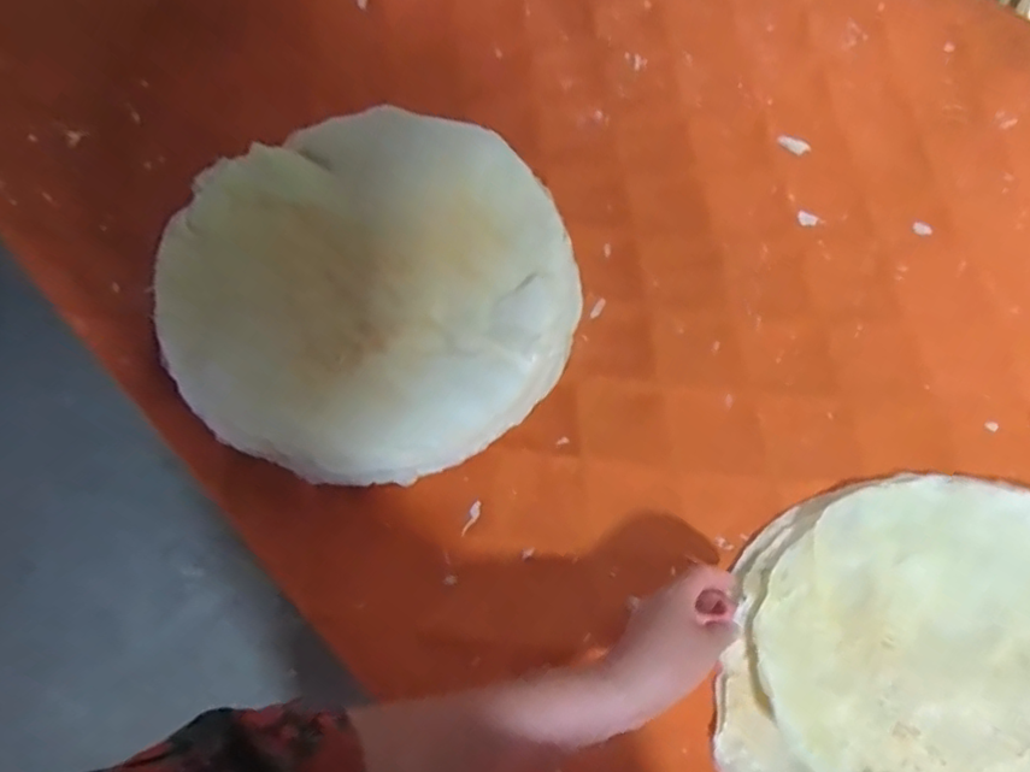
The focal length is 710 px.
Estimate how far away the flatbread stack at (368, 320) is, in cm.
66.6
